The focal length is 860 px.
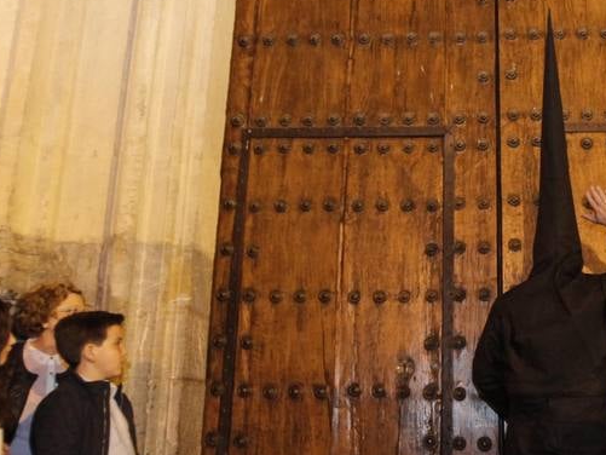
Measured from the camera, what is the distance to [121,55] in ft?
12.4

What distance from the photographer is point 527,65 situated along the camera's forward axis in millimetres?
3745

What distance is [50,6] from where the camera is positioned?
12.4ft

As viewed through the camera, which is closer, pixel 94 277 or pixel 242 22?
pixel 94 277

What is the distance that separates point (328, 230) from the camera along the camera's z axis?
12.3ft

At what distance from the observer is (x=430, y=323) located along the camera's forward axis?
3552 mm

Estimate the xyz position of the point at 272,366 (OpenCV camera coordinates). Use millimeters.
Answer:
(-101, 565, 3672)

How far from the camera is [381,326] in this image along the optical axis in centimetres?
359

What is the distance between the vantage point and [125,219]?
3.55 m

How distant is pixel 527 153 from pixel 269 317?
131 centimetres

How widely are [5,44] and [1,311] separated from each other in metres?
1.58

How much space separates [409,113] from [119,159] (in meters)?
1.22

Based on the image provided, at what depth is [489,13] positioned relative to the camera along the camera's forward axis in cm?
386

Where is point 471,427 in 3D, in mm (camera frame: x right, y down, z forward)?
(682, 805, 3429)

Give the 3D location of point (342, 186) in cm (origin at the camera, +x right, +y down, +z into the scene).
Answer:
(19, -18, 378)

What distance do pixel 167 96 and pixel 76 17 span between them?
1.72ft

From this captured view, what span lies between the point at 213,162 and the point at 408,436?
1413 millimetres

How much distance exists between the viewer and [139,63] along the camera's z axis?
3.72 meters

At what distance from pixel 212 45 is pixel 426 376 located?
168cm
